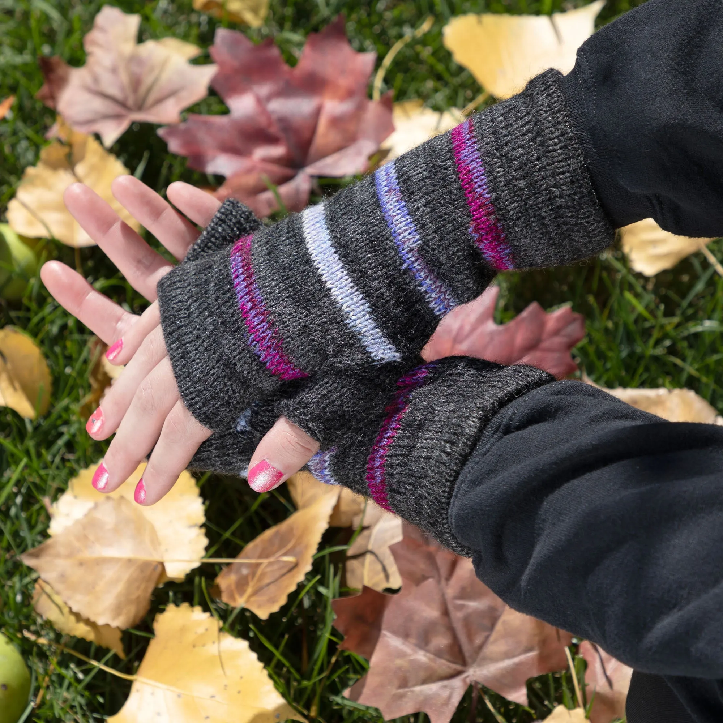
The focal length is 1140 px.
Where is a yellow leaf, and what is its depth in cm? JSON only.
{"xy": [160, 515], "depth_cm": 55.8}
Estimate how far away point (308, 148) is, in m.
0.649
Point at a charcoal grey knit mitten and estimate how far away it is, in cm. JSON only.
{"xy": [378, 258], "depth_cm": 48.0}
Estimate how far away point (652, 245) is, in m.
0.631
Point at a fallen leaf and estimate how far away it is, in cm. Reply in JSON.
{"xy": [284, 118], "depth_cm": 64.3}
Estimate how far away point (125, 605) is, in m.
0.541
